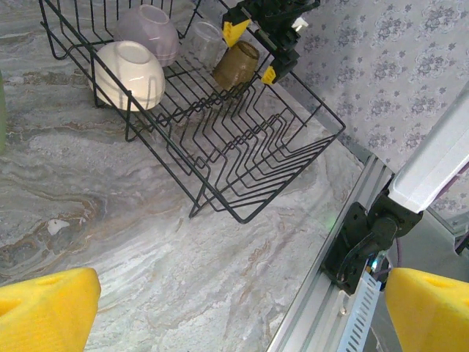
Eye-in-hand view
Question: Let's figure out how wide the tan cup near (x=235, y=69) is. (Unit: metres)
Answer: 0.067 m

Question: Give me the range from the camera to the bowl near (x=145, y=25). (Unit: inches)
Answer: 18.4 in

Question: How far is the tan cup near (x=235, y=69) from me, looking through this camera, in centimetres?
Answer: 53.6 cm

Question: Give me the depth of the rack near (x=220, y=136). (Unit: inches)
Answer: 21.0 in

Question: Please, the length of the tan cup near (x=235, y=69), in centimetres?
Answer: 9.7 cm

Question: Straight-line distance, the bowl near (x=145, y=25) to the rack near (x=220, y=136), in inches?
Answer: 8.7 in

